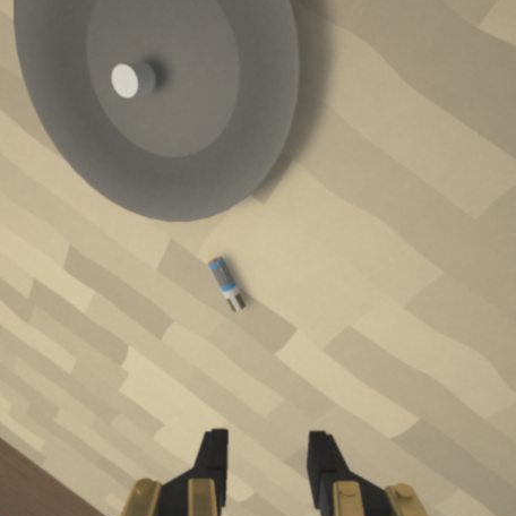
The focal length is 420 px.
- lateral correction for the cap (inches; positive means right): -3.3
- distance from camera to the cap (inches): 11.4
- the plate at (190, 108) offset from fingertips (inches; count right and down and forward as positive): (-1.9, -5.1, 8.3)
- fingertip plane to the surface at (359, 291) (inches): 7.9
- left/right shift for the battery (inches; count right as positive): -0.9
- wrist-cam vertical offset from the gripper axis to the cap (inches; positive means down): -5.7
